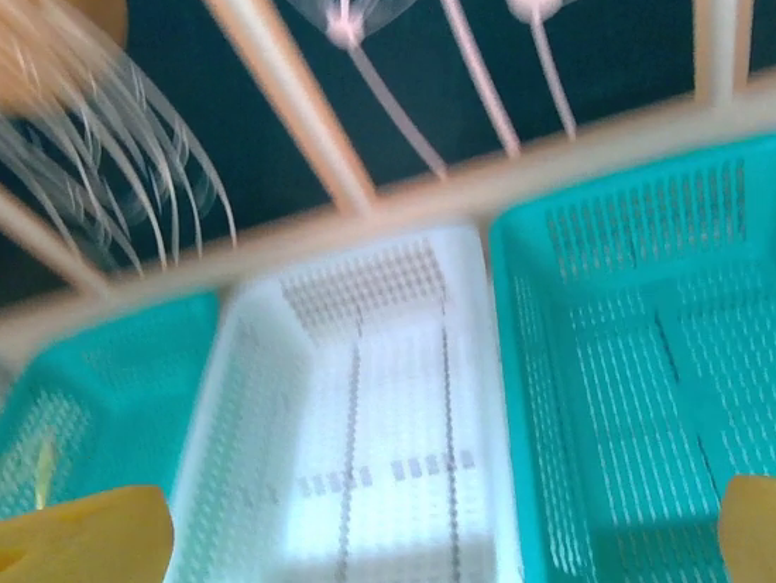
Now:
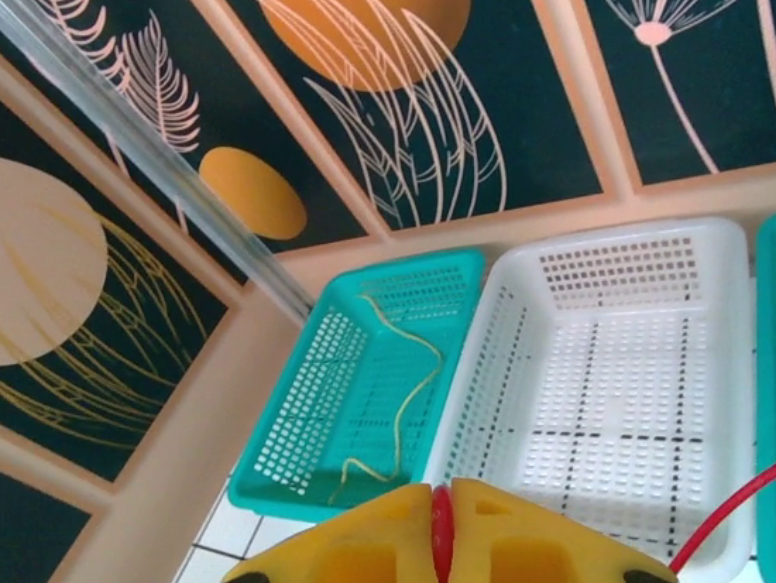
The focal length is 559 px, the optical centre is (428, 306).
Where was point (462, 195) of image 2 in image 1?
[183, 232]
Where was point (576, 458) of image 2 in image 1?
[351, 515]
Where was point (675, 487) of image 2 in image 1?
[454, 524]
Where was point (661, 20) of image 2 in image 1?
[349, 19]
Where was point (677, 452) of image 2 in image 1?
[453, 482]
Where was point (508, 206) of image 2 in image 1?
[241, 238]
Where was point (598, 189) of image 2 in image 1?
[333, 206]
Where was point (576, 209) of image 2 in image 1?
[316, 233]
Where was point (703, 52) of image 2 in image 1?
[402, 51]
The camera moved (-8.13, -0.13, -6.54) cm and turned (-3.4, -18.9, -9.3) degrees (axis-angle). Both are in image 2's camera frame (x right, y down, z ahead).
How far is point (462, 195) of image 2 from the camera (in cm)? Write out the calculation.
Same point in image 1: (183, 232)
Lens distortion: small
Corrected for the turn = (183, 232) rotated by (3.4, 18.9, 9.3) degrees = (396, 183)
Disparity in x = 396 - 462 = -66 px
Pixels from centre = 396 - 428 = -32 px
Depth = (focal length · move right - pixels from centre · move ahead) / disparity = (559 · (-8.13) - (-32) · (-6.54)) / (-66) = (-4544.67 - 209.28) / (-66) = -4753.95 / (-66) = 72.0 cm
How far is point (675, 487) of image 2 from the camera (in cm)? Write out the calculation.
Same point in image 1: (454, 524)
Lens distortion: small
Corrected for the turn = (454, 524) rotated by (3.4, 18.9, 9.3) degrees = (609, 515)
Disparity in x = 609 - 675 = -66 px
Pixels from centre = 609 - 428 = 181 px
Depth = (focal length · move right - pixels from centre · move ahead) / disparity = (559 · (-8.13) - 181 · (-6.54)) / (-66) = (-4544.67 - (-1183.74)) / (-66) = -3360.93 / (-66) = 50.9 cm
